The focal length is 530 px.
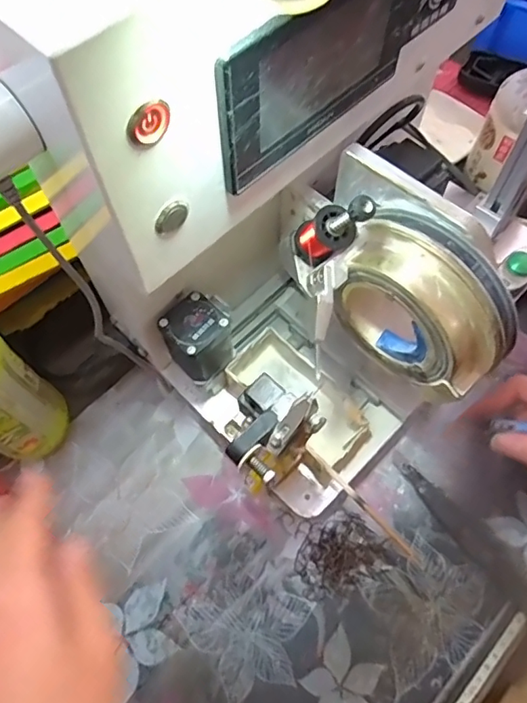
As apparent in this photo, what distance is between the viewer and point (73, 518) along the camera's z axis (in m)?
0.436

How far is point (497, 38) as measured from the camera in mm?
612

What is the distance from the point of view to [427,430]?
472 millimetres

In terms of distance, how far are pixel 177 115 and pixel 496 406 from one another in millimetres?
292

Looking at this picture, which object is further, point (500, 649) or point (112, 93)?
point (500, 649)

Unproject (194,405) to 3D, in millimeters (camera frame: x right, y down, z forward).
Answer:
(-62, 43, 460)

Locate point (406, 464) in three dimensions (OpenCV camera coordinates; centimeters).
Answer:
(11.3, 8.8, 45.2)

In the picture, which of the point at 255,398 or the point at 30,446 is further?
the point at 30,446

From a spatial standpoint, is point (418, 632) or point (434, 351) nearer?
point (434, 351)

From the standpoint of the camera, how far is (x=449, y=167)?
536 millimetres

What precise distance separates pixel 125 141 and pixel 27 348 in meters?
0.358

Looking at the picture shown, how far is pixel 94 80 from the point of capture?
177mm

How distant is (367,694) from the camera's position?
39.0 cm

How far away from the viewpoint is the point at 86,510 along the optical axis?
0.441 meters

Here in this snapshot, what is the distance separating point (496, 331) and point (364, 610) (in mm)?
232

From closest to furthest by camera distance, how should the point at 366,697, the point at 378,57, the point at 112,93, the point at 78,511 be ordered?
the point at 112,93 < the point at 378,57 < the point at 366,697 < the point at 78,511

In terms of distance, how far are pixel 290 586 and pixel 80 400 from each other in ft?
0.786

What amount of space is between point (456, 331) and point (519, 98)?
28.2 cm

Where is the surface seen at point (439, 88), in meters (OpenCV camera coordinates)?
(0.207, -0.318, 0.625)

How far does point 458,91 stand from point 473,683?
573 millimetres

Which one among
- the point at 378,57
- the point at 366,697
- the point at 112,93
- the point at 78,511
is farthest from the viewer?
the point at 78,511

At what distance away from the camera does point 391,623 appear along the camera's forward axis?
0.408m

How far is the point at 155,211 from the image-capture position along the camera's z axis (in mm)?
256
